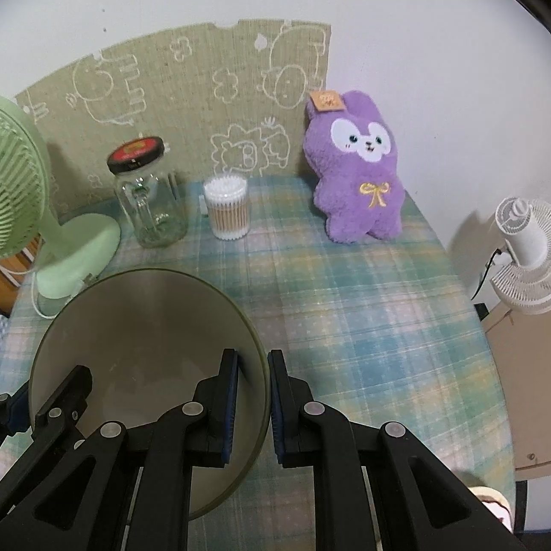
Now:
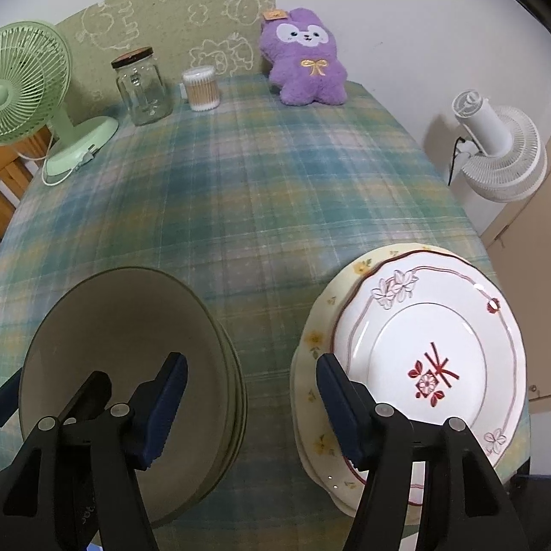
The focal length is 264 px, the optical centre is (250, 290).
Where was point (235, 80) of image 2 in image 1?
[267, 183]
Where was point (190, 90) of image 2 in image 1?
[214, 212]
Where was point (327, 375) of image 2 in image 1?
on the gripper
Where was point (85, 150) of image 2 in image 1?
[81, 282]
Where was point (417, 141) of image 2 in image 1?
[447, 239]
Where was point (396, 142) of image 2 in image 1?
[451, 304]
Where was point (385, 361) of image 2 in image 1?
out of view
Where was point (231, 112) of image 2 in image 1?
[266, 250]
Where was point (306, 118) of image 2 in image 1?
[359, 273]
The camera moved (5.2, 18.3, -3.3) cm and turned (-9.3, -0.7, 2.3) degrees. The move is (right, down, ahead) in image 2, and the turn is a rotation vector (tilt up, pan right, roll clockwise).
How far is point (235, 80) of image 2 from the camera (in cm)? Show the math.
Same point in image 1: (267, 183)
Lens distortion: too large to triangulate
Depth ≈ 39.5 cm
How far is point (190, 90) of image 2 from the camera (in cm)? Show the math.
Same point in image 1: (214, 212)
Lens distortion: too large to triangulate
Depth ≈ 33.1 cm
